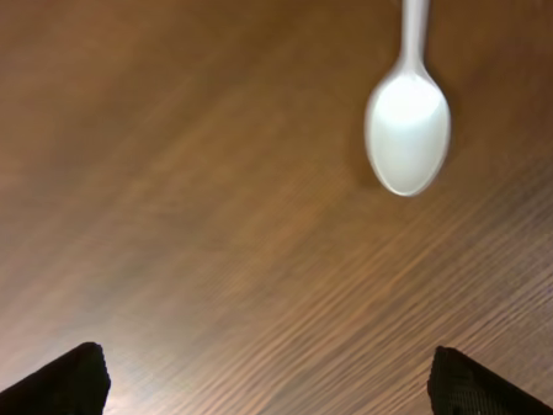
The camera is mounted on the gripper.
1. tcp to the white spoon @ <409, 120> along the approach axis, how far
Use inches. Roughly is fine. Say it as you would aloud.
five inches
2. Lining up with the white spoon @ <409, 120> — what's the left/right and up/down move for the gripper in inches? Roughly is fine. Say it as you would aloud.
three inches to the right, then one inch up
